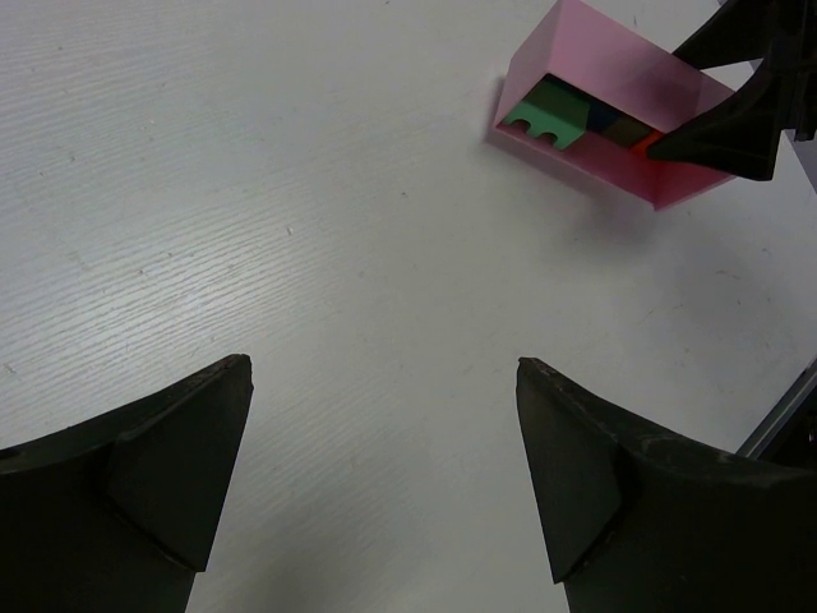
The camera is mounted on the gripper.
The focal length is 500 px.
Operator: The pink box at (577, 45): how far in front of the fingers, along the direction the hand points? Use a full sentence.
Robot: The axial distance from the jaws to the pink box is 0.264 meters.
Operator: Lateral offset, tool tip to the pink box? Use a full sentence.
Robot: The lateral shift required before the jaws line up with the pink box is 0.122 meters to the right.
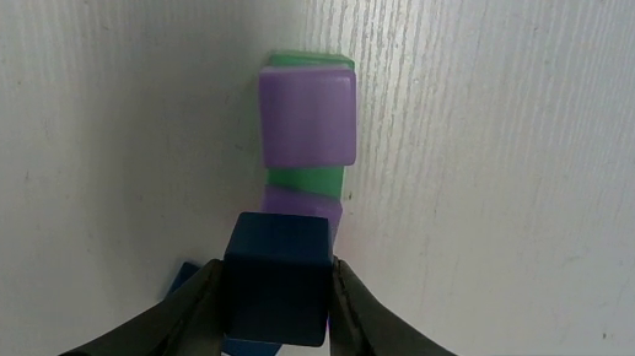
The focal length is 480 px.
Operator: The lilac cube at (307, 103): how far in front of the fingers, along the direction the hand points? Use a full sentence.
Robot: The axial distance from the jaws to the lilac cube at (307, 103) is 0.036 meters.
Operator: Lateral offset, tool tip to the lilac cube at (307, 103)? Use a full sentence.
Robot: The lateral shift required before the jaws line up with the lilac cube at (307, 103) is 0.009 meters to the right.
